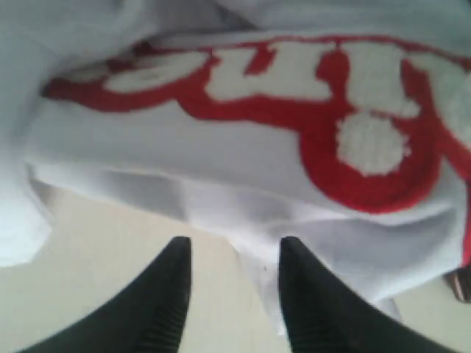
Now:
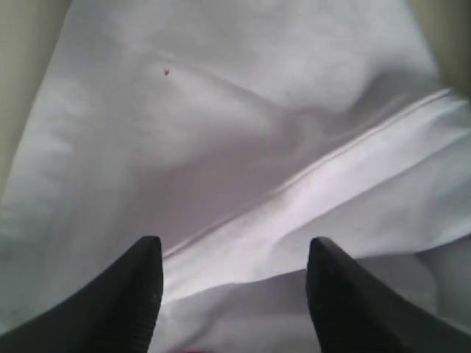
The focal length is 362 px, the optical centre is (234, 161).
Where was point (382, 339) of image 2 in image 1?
on the gripper
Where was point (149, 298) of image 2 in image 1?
on the gripper
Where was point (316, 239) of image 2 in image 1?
on the gripper
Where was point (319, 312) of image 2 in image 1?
on the gripper
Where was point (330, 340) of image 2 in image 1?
on the gripper
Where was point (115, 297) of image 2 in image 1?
on the gripper
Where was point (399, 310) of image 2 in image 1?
on the gripper
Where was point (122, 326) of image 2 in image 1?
on the gripper
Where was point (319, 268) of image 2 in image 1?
on the gripper
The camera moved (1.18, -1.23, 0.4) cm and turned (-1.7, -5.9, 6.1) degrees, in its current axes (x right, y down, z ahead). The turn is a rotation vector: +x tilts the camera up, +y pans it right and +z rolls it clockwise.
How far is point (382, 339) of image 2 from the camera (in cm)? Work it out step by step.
Same point in image 1: it moves with the camera, so can't triangulate
Depth by eye ≈ 6.7 cm
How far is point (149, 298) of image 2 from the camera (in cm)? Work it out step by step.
Same point in image 1: it moves with the camera, so can't triangulate
Depth by eye ≈ 10.2 cm
